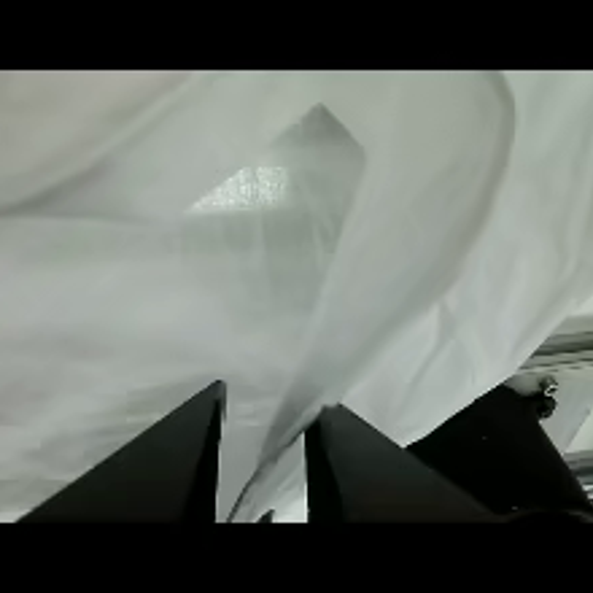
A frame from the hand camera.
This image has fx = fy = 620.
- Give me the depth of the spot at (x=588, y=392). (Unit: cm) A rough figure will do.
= 35
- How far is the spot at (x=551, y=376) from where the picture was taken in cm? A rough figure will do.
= 34
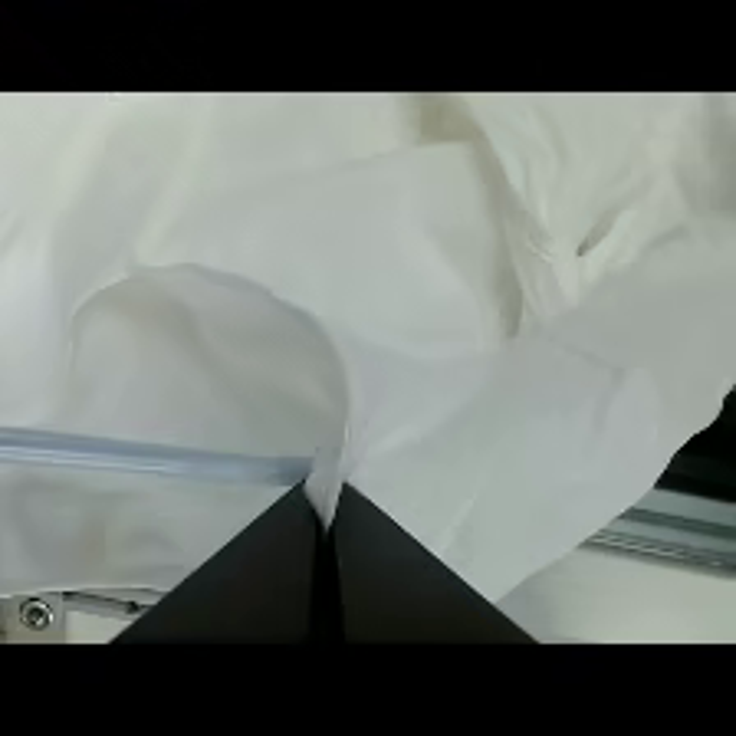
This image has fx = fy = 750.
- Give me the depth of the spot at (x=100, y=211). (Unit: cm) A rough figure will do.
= 33
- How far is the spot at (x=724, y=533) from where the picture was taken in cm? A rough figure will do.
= 44
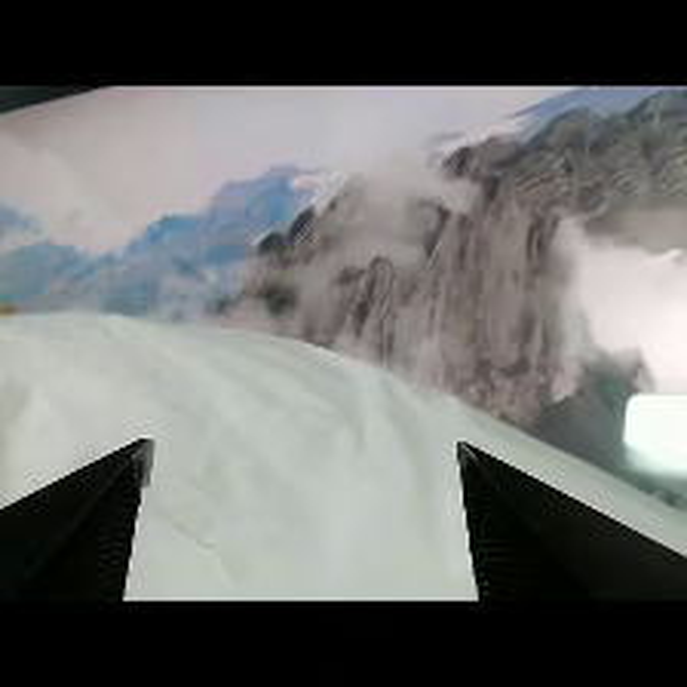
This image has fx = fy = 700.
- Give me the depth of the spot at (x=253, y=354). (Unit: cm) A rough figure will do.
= 66
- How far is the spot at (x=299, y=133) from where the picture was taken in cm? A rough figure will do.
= 77
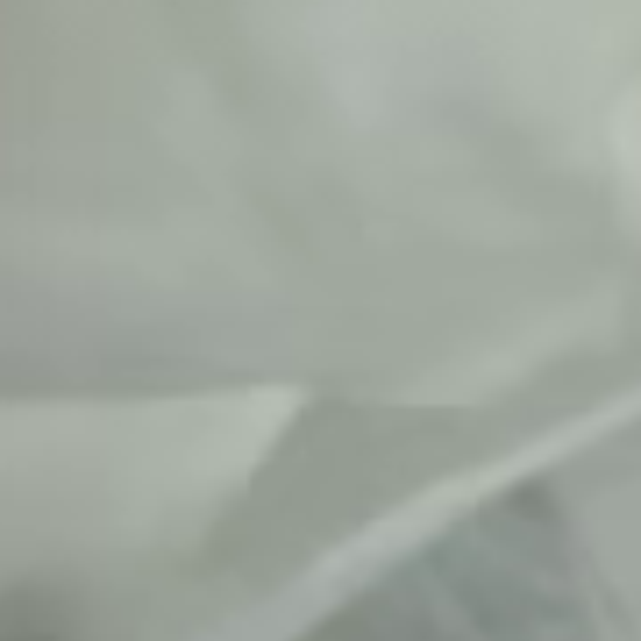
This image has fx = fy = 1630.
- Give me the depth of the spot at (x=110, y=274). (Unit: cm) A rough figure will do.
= 23
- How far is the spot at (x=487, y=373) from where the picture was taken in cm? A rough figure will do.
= 26
